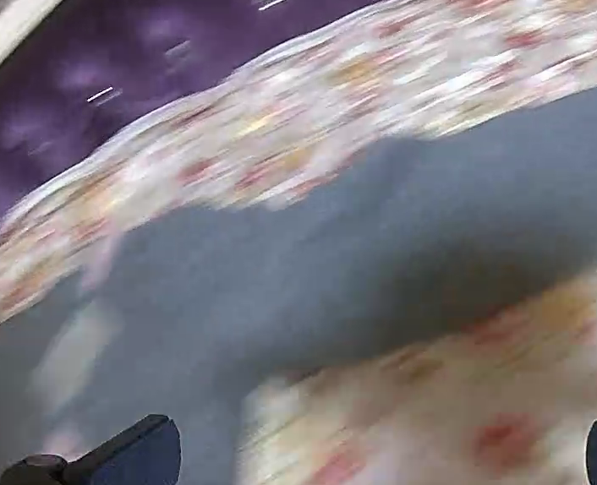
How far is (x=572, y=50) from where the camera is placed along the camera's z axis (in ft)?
1.11

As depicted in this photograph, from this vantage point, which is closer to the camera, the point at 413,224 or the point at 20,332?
the point at 413,224

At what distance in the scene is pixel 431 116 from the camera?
361 mm

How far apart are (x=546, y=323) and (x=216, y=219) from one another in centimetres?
21.6

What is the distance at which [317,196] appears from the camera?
1.135 ft

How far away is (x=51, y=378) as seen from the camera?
0.37 meters

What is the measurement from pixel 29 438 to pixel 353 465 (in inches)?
8.40

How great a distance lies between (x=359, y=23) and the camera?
496mm

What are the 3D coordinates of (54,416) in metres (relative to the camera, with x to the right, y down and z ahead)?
(-0.143, 0.098, 0.336)

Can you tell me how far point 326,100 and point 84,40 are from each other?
27.3 centimetres

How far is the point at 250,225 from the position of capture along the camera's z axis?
0.36 metres

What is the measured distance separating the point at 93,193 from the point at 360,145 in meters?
0.26

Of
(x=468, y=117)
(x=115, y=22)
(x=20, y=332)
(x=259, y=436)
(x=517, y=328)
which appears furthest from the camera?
(x=115, y=22)

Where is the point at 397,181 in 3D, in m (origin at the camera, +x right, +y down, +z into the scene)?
(0.049, -0.031, 0.314)

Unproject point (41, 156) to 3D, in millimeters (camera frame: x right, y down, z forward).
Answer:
(-268, -90, 615)

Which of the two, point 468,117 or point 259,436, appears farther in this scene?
point 468,117

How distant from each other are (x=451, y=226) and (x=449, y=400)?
0.289 ft

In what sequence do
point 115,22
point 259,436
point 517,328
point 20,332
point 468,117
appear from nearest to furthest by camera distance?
1. point 517,328
2. point 259,436
3. point 468,117
4. point 20,332
5. point 115,22

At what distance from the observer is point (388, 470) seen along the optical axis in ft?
0.73

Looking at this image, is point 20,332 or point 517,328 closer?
point 517,328

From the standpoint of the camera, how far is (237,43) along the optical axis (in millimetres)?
561

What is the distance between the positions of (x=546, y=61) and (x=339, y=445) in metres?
0.25

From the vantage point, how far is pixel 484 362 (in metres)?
0.23
